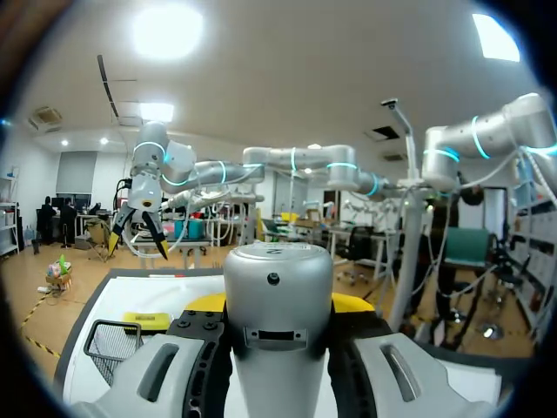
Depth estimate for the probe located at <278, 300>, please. 0.07 m
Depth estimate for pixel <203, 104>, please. 2.33 m
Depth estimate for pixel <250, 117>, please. 2.83 m
